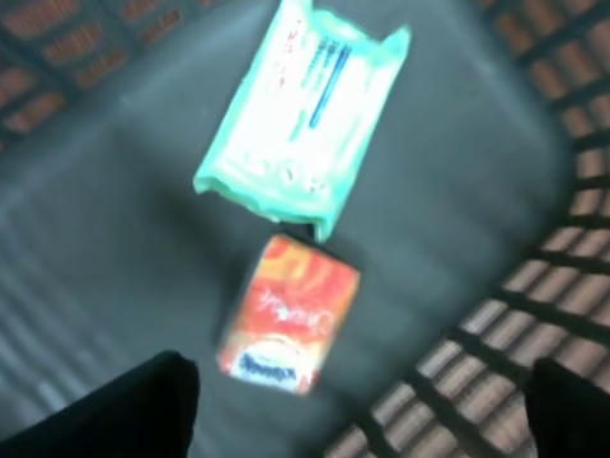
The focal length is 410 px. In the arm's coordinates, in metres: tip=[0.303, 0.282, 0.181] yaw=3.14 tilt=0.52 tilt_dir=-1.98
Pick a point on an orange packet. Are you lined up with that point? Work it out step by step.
Orange packet: at (301, 290)
Going straight down, the gripper lands at: (301, 292)
Gap right in the image ≈ 0.001 m
Gap up in the image ≈ 0.001 m
Image right, in the arm's axes = (cos(yaw), sin(yaw)) = (cos(3.14), sin(3.14)) = (-1.000, 0.002)
Image up, in the arm's axes = (-sin(yaw), cos(yaw)) = (-0.002, -1.000)
Move = gap right × image right + gap up × image up = 0.001 × (-1.000, 0.002) + 0.001 × (-0.002, -1.000) = (-0.001, -0.001) m
Target = tip + move = (0.303, 0.282) + (-0.001, -0.001) = (0.302, 0.281) m
Distance to move = √((-0.001)² + (-0.001)²) = 0.001 m
Lined up (within 0.02 m)? 0.001 < 0.02, so yes
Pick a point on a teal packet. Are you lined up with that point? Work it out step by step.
Teal packet: at (285, 154)
Going straight down, the gripper lands at: (301, 292)
Gap right in the image ≈ -0.010 m
Gap up in the image ≈ 0.079 m
Image right, in the arm's axes = (cos(yaw), sin(yaw)) = (cos(3.14), sin(3.14)) = (-1.000, 0.002)
Image up, in the arm's axes = (-sin(yaw), cos(yaw)) = (-0.002, -1.000)
Move = gap right × image right + gap up × image up = -0.010 × (-1.000, 0.002) + 0.079 × (-0.002, -1.000) = (0.010, -0.079) m
Target = tip + move = (0.303, 0.282) + (0.010, -0.079) = (0.313, 0.203) m
Distance to move = √(0.010² + (-0.079)²) = 0.080 m
Lined up (within 0.02 m)? 0.080 ≥ 0.02, so no
